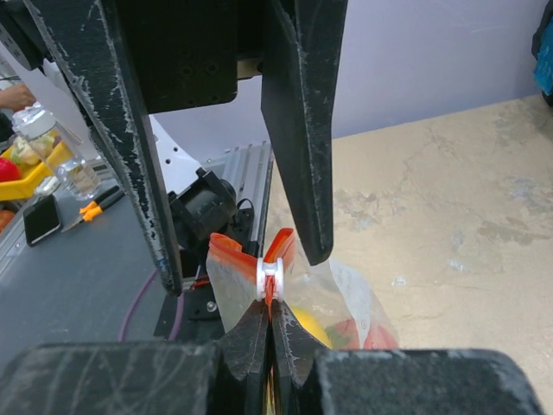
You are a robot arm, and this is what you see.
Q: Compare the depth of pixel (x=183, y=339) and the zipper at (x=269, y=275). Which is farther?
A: Pixel (x=183, y=339) is farther.
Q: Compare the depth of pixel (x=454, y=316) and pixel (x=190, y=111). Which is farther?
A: Pixel (x=190, y=111) is farther.
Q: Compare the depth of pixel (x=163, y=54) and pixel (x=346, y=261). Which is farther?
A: Pixel (x=346, y=261) is farther.
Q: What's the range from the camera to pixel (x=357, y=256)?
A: Around 496 mm.
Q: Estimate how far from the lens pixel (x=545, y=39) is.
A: Roughly 512 mm from the viewpoint.
